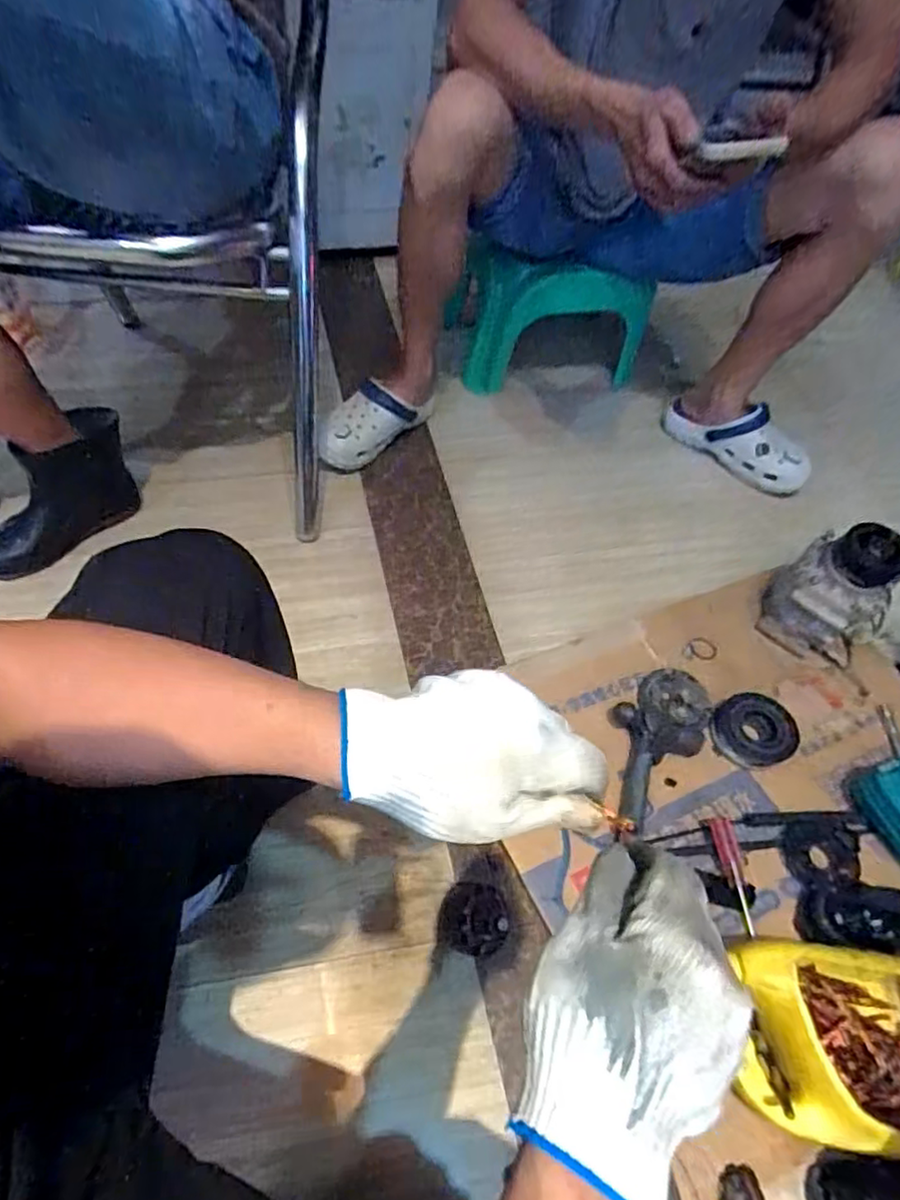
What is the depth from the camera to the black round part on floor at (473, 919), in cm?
71.8
